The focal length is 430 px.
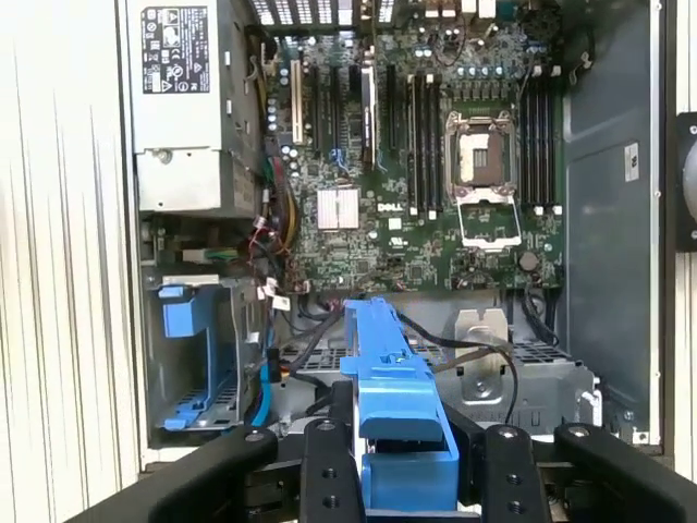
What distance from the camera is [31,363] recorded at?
511 millimetres

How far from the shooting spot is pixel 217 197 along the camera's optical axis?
328 millimetres

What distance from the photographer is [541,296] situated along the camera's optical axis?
502 millimetres

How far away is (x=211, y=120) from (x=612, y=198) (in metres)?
0.352

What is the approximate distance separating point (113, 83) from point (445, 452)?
0.347 metres

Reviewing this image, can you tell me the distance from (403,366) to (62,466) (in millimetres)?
569

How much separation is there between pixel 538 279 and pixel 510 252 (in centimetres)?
4.5

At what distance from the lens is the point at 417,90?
0.467 metres

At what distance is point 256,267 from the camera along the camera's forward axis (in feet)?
1.404

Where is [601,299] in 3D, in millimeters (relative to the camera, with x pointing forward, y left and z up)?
(409, -243, -30)

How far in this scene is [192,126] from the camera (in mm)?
325

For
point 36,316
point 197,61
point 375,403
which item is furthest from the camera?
point 36,316

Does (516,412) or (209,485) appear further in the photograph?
(516,412)

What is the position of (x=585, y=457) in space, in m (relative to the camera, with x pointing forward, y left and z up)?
(0.099, -0.055, -0.044)

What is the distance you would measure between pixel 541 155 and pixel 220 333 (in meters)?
0.389

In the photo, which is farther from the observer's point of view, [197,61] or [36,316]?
[36,316]

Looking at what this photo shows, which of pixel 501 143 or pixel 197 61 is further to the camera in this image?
pixel 501 143

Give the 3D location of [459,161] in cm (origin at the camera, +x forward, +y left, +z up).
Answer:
(47.5, -12.2, 11.7)

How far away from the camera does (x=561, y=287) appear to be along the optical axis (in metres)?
0.491

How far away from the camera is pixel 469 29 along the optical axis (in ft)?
1.530

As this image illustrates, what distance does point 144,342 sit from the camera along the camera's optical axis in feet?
1.094

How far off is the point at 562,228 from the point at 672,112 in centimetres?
17.0

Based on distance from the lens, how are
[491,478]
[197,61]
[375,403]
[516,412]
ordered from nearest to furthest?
[491,478], [375,403], [197,61], [516,412]
